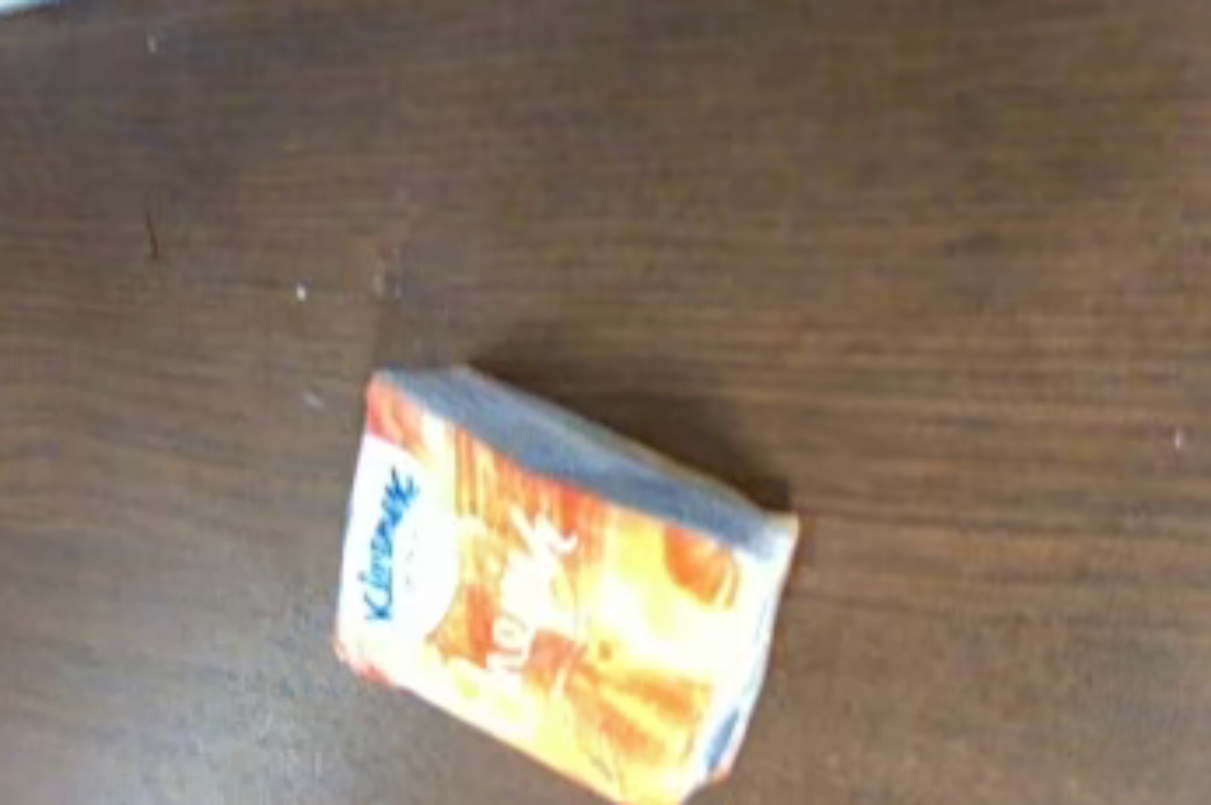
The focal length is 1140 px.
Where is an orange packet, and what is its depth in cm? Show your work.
Location: (565, 572)
Opposite edges: (479, 727), (615, 435)
Span in the image = sqrt((615 - 479)^2 + (727 - 435)^2) = 322 px
Physical span: about 5.5 cm
Distance from the camera = focal length * physical span / span in the image = 1140 * 5.5 / 322 = 19.5 cm
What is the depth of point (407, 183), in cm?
21.4
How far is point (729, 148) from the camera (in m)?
0.188
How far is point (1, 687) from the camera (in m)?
0.283
